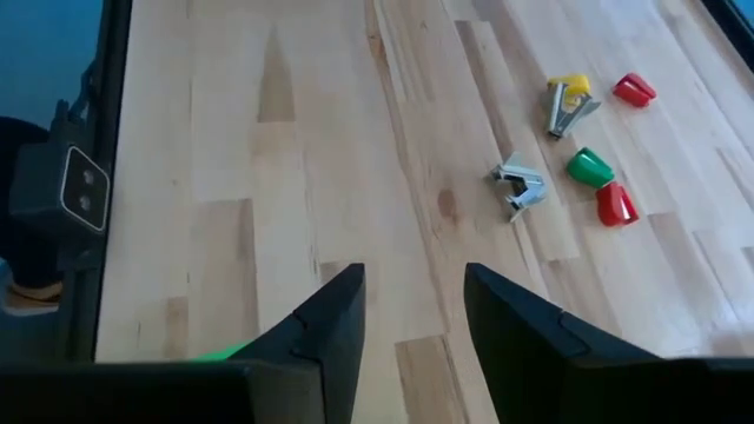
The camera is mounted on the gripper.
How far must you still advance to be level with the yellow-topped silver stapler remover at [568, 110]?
roughly 29.9 cm
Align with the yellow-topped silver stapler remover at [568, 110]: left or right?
right
